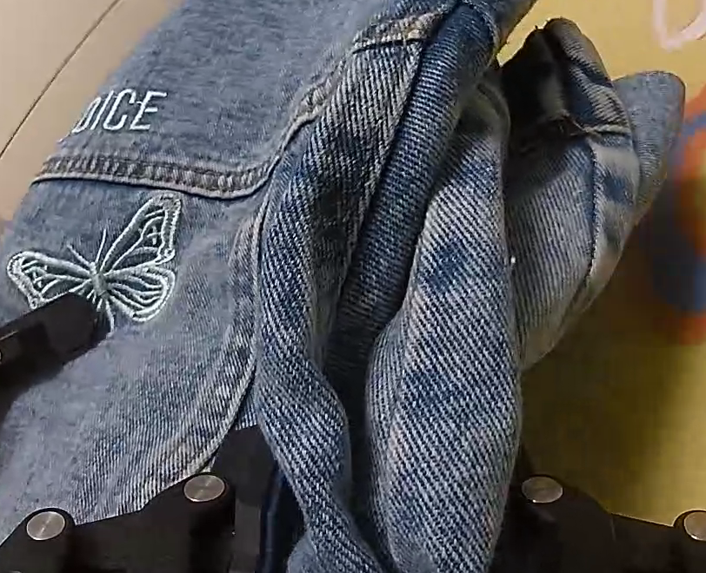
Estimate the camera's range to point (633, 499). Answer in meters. It's 0.139 m away.
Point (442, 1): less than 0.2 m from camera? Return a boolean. true
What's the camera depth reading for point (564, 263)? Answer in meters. Somewhere near 0.108 m.
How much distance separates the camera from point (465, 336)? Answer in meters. Close to 0.081 m.
